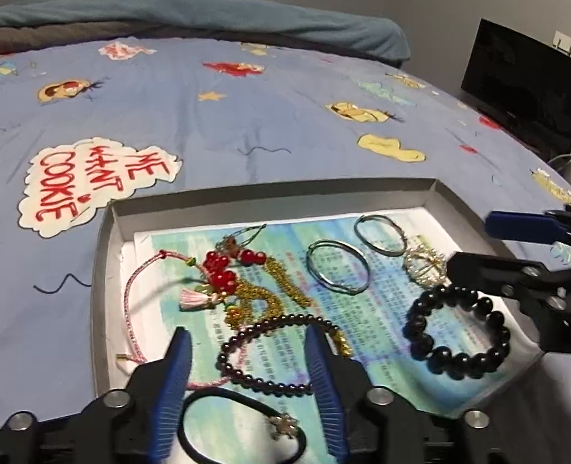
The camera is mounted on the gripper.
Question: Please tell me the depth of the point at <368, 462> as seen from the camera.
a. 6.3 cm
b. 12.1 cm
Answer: a

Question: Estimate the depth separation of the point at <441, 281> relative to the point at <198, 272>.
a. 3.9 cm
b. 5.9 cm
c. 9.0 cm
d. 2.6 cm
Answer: a

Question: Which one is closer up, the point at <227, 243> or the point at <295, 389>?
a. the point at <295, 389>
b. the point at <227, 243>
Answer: a

